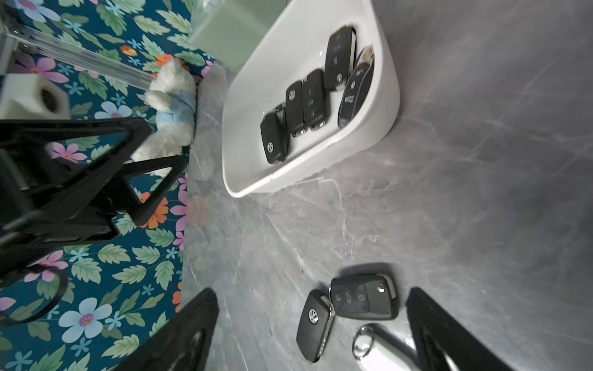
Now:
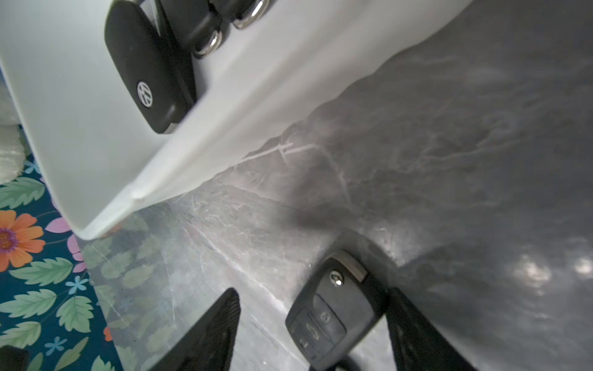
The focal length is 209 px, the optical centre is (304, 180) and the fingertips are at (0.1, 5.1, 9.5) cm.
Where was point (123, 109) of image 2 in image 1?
[254, 149]
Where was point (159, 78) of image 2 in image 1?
[277, 142]
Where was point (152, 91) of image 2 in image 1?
[273, 146]
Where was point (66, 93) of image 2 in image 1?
[238, 141]
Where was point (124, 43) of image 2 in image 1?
[268, 127]
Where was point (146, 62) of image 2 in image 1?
[274, 136]
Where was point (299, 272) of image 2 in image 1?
[314, 241]
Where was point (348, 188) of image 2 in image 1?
[342, 199]
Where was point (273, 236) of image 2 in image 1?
[306, 221]
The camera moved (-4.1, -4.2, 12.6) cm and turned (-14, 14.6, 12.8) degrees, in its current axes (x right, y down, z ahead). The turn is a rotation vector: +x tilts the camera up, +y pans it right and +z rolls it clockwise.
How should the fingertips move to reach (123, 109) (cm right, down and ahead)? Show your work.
Match in image 1: (254, 149)
Lens distortion: small
Corrected for the turn = (254, 149) rotated by (14, -14.6, -12.8) degrees = (174, 108)
Parallax in x = 174 - 123 = 51 px
Pixels from centre = 174 - 304 = -130 px
Depth = (focal length × move right - pixels from centre × move ahead) / parallax = (209 × (-4.1) - (-130) × 12.6) / 51 = (-856.9 - (-1638)) / 51 = 781.1 / 51 = 15.3 cm
Right of the camera ≈ -13.4 cm
Down from the camera ≈ -4.9 cm
From the fingertips = (right, down, depth) - fingertips = (-13.4, -4.9, 15.3) - (0.1, 5.1, 9.5) = (-13.5, -10.0, 5.8) cm
Would closing now pinch that exact spot? no
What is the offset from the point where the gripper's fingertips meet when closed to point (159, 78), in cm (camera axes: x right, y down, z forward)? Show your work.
Match in image 1: (277, 142)
Lens distortion: small
Corrected for the turn = (277, 142) rotated by (14, -14.6, -12.8) degrees = (200, 95)
Parallax in x = 200 - 159 = 41 px
Pixels from centre = 200 - 304 = -104 px
Depth = (focal length × move right - pixels from centre × move ahead) / parallax = (209 × (-4.1) - (-104) × 12.6) / 41 = (-856.9 - (-1310.4)) / 41 = 453.5 / 41 = 11.1 cm
Right of the camera ≈ -7.8 cm
Down from the camera ≈ -5.0 cm
From the fingertips = (right, down, depth) - fingertips = (-7.8, -5.0, 11.1) - (0.1, 5.1, 9.5) = (-7.9, -10.1, 1.6) cm
Would closing now pinch that exact spot? no
